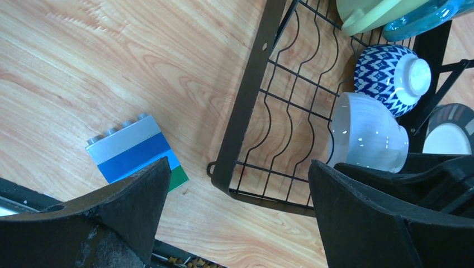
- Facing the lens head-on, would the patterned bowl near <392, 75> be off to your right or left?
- Left.
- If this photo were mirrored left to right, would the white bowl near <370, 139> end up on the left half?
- Yes.
